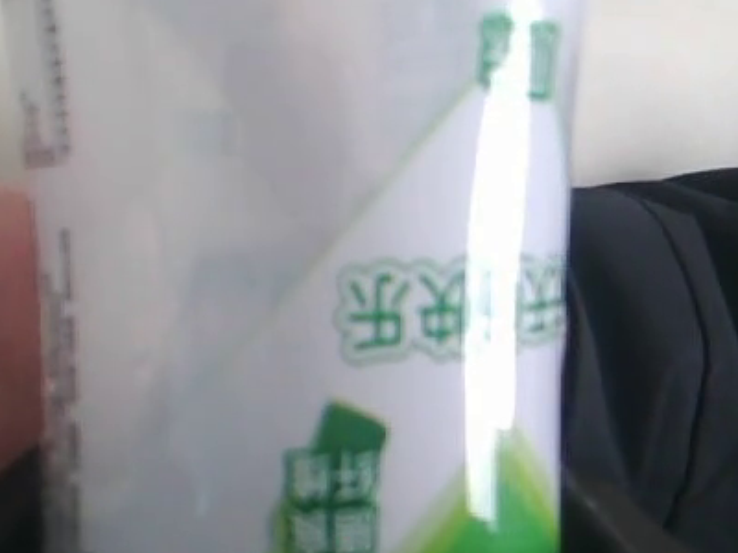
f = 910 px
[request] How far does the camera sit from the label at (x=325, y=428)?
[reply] 7.6 cm
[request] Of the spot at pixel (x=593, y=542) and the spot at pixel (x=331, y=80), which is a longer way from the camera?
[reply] The spot at pixel (x=593, y=542)
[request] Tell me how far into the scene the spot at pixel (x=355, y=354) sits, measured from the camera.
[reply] 7.7 cm
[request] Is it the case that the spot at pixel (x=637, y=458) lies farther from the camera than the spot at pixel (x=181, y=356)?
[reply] Yep
